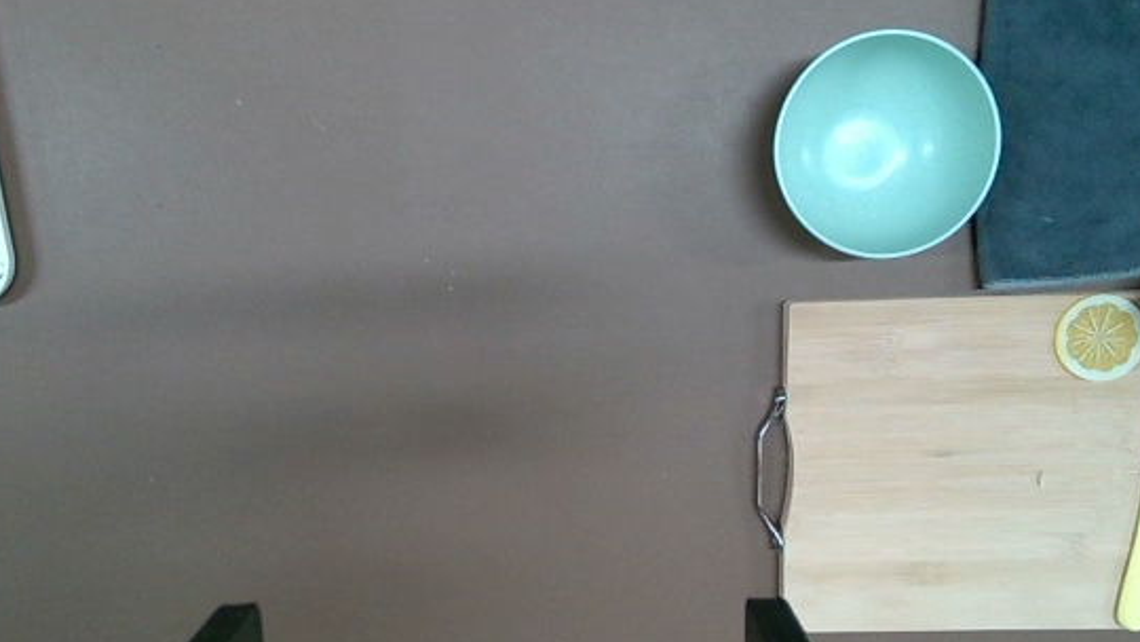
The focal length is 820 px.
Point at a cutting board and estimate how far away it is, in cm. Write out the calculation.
Location: (965, 480)
Edges: (1006, 297), (1009, 629)
Size in the image = √((1009 − 1006)² + (629 − 297)²) = 332 px
Physical size ≈ 23.6 cm
Depth = focal length × physical size / size in the image = 820 × 23.6 / 332 = 58.3 cm
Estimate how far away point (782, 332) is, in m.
0.55
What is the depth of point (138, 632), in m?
0.61
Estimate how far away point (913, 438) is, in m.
0.55
